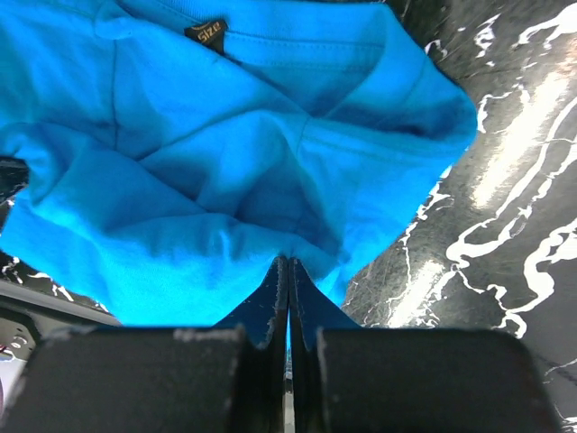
Question: what depth is the size label at column 206, row 32 at
Roughly is fine.
Answer: 0.14 m

Question: Of pixel column 107, row 267 and pixel column 386, row 308, which has the smaller depth?
Answer: Pixel column 107, row 267

Question: How far is pixel column 264, row 292 away from the size label at column 206, row 32? Roughly is fine.
Answer: 0.11 m

Question: I'm trying to tell which is farther from the camera, pixel column 187, row 190 or pixel column 10, row 316.
Answer: Pixel column 10, row 316

